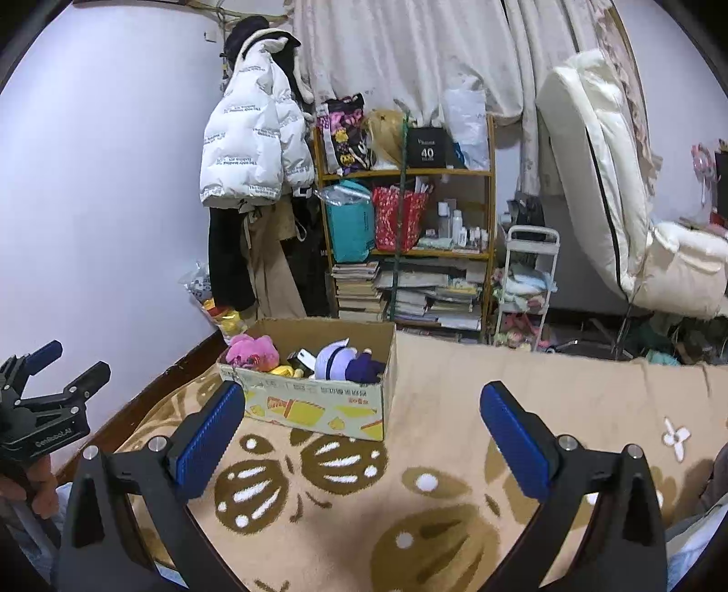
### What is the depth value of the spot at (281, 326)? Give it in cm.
The depth is 47.4 centimetres.

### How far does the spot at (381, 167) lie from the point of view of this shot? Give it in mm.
The camera is 1032 millimetres from the spot at (381, 167).

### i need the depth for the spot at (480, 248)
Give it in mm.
Depth: 1048 millimetres.

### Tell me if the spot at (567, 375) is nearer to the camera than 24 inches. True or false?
true

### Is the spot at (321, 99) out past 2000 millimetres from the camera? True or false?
false

